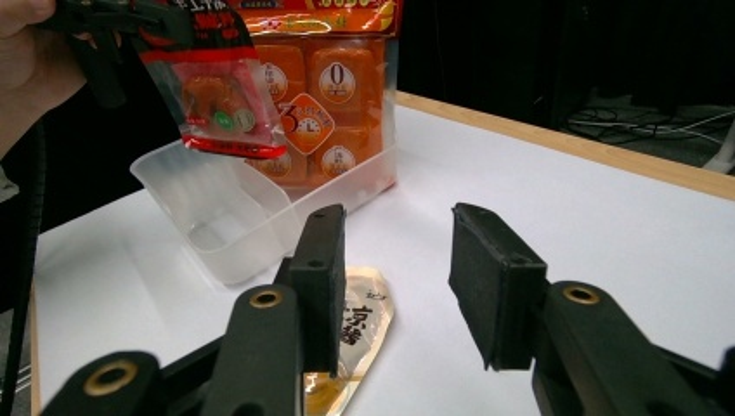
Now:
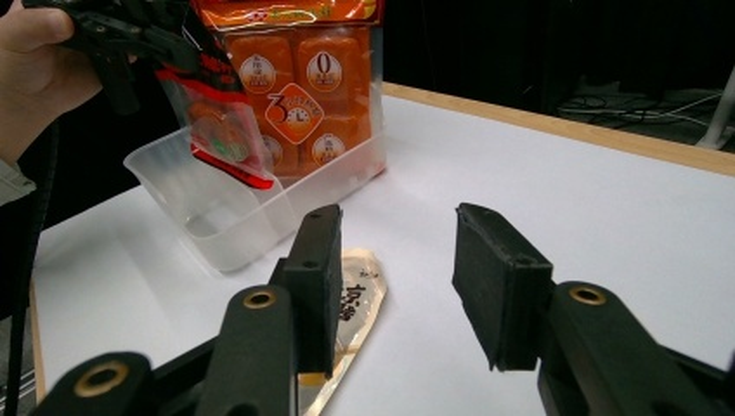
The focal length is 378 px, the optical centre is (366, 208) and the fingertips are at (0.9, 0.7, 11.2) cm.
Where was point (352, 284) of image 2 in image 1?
[358, 305]
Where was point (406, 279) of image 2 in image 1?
[414, 301]
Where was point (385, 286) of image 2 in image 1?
[393, 308]
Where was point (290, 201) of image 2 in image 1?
[297, 214]
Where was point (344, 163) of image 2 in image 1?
[353, 177]
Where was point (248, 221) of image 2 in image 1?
[255, 233]
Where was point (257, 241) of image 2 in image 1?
[262, 254]
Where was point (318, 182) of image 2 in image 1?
[326, 196]
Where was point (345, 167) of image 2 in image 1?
[355, 180]
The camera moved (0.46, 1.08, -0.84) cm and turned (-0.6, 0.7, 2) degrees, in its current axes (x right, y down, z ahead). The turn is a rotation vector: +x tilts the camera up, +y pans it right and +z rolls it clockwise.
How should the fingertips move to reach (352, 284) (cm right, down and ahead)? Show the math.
Same point in image 1: (358, 305)
Lens distortion: small
Without the rotation = (358, 305) rotated by (0.6, -0.7, -2) degrees = (357, 301)
Shift in y = 301 − 284 = 17 px
Pixels from centre = 301 − 208 = 93 px
Depth = (focal length × move down − pixels from centre × move ahead) ÷ shift = (378 × 1.08 − 93 × (-0.84)) ÷ 17 = (408.24 − (-78.12)) ÷ 17 = 486.36 ÷ 17 = 28.6 cm
Right of the camera = (x − centre x) × depth ÷ focal length = (352 − 366) × 28.6 ÷ 378 = -1.1 cm
Down from the camera = (y − centre y) × depth ÷ focal length = (284 − 208) × 28.6 ÷ 378 = 5.8 cm
From the fingertips = (right, down, depth) − fingertips = (-1.1, 5.8, 28.6) − (0.9, 0.7, 11.2) = (-2.0, 5.1, 17.4) cm
Between the fingers? no
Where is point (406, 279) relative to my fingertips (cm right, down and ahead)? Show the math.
Same point in image 1: (414, 301)
Lens distortion: small
Without the rotation = (414, 301) rotated by (0.6, -0.7, -2) degrees = (412, 295)
Shift in y = 295 − 279 = 16 px
Pixels from centre = 295 − 208 = 87 px
Depth = (focal length × move down − pixels from centre × move ahead) ÷ shift = (378 × 1.08 − 87 × (-0.84)) ÷ 16 = (408.24 − (-73.08)) ÷ 16 = 481.32 ÷ 16 = 30.1 cm
Right of the camera = (x − centre x) × depth ÷ focal length = (406 − 366) × 30.1 ÷ 378 = 3.2 cm
Down from the camera = (y − centre y) × depth ÷ focal length = (279 − 208) × 30.1 ÷ 378 = 5.7 cm
From the fingertips = (right, down, depth) − fingertips = (3.2, 5.7, 30.1) − (0.9, 0.7, 11.2) = (2.3, 5.0, 18.9) cm
Between the fingers? no
